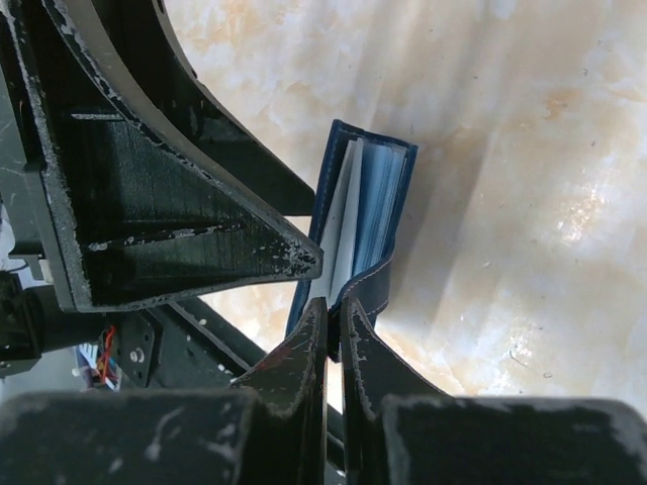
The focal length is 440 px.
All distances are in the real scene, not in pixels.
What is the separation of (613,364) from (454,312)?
0.241ft

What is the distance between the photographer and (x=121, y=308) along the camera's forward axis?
0.150m

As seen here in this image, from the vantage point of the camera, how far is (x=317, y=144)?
272 mm

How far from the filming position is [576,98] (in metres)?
0.180

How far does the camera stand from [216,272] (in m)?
0.161

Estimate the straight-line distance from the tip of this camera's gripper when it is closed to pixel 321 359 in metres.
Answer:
0.058

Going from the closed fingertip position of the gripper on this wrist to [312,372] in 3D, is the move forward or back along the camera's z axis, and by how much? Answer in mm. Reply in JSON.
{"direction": "back", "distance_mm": 64}

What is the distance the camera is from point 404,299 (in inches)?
9.47

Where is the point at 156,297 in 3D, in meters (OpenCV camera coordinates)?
(-0.057, 0.019, 0.152)

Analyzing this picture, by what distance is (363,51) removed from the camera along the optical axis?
9.66 inches

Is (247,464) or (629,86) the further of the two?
(629,86)

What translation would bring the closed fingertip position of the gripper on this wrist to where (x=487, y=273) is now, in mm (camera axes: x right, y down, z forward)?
(76, -6, 61)

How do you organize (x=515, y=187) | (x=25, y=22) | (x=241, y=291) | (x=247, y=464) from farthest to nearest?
(x=241, y=291) > (x=515, y=187) > (x=25, y=22) > (x=247, y=464)

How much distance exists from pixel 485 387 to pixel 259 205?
0.488 ft

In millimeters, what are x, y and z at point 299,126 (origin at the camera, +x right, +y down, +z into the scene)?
(-15, -73, 279)

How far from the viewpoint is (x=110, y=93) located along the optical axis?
12.0 centimetres

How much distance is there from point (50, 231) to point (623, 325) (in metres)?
0.215

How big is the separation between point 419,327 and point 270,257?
11.2 cm

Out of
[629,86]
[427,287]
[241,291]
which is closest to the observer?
[629,86]

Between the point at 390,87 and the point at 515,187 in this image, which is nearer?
the point at 515,187

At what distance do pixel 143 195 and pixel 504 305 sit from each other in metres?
0.165

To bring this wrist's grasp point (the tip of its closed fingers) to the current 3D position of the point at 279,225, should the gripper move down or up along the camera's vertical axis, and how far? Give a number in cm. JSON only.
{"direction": "up", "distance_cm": 2.7}

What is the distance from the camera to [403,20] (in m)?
0.229

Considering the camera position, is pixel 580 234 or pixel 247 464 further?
pixel 580 234

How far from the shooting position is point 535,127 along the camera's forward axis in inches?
7.54

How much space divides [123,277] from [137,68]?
88 millimetres

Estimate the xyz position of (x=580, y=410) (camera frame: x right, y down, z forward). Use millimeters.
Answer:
(19, 13, 32)
